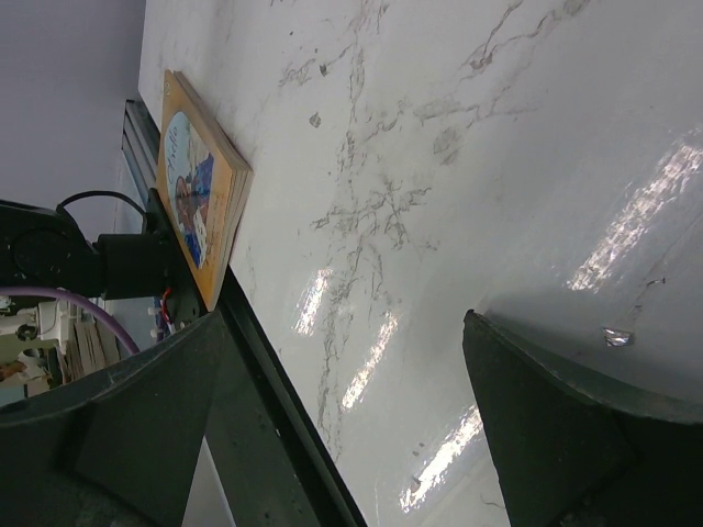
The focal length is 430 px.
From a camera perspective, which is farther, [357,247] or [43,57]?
[43,57]

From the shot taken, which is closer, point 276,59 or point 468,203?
point 468,203

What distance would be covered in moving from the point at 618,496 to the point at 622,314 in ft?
0.20

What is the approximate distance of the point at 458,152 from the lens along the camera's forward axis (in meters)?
0.15

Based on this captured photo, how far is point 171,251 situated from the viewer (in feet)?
1.34

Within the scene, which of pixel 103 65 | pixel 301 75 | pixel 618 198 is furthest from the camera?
pixel 103 65

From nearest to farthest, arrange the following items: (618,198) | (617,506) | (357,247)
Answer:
(617,506)
(618,198)
(357,247)

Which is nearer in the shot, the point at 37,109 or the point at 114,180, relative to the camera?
the point at 37,109

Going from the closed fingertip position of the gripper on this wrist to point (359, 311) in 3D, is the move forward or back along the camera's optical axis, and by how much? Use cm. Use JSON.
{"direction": "forward", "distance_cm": 5.5}

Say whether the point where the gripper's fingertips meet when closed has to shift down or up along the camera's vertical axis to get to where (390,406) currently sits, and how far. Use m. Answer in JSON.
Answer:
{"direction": "down", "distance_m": 0.042}

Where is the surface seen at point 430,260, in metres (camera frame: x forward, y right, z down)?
(0.167, 0.031, -0.001)

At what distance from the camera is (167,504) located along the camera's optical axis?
104 millimetres

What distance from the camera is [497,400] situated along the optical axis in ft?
0.39

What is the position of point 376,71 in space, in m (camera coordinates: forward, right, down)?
(0.187, 0.012, -0.084)

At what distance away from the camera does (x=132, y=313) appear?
60.0cm

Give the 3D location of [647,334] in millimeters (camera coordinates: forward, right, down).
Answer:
(109, 77, 18)

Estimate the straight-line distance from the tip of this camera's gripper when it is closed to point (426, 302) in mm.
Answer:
39

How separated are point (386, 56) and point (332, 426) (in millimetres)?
182

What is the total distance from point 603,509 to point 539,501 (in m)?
0.02

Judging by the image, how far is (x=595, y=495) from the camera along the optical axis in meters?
0.07

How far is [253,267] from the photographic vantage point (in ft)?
0.97

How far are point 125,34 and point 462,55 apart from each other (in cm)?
56.8

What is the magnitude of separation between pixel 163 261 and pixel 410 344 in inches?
11.92

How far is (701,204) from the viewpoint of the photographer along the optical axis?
0.10 metres

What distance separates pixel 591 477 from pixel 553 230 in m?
0.07

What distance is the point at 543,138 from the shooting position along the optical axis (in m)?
0.13

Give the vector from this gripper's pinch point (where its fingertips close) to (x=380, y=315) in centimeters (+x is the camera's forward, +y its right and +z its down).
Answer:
(4.3, 1.6, 0.2)
